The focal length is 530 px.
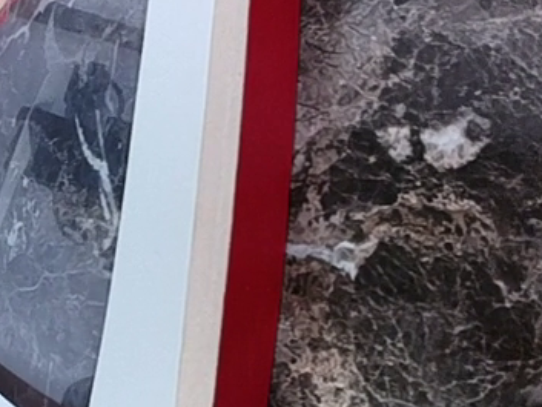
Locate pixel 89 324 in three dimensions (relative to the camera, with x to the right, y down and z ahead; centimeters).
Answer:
(-7.6, 5.1, 20.9)

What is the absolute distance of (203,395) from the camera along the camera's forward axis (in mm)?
127

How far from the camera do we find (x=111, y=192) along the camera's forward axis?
21.2cm

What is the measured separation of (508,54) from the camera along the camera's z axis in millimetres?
107

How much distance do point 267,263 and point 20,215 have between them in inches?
8.26

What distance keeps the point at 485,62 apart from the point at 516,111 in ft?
0.046

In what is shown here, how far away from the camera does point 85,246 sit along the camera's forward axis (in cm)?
22.2

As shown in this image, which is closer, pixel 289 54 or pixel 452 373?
pixel 452 373

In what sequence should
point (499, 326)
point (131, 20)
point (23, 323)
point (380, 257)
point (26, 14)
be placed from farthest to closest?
point (26, 14) > point (23, 323) > point (131, 20) > point (380, 257) > point (499, 326)

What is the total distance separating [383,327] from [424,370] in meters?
0.014

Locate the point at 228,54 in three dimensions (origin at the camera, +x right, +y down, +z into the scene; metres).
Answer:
(-0.011, -0.041, 0.141)

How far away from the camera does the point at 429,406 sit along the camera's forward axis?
0.349 feet

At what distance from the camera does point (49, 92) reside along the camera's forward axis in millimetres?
282

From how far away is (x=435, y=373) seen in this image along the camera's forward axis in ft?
0.351

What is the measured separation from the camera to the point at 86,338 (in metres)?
0.210

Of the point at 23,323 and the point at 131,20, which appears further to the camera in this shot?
the point at 23,323

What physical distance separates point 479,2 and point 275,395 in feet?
0.369

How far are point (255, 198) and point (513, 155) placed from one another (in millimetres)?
64

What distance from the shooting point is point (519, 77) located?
0.105 m

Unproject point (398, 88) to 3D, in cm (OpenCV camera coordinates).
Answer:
(3.2, -2.8, 12.6)

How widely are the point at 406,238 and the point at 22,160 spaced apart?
26.0 centimetres

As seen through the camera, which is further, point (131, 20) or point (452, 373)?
point (131, 20)

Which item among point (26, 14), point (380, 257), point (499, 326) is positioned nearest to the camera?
point (499, 326)
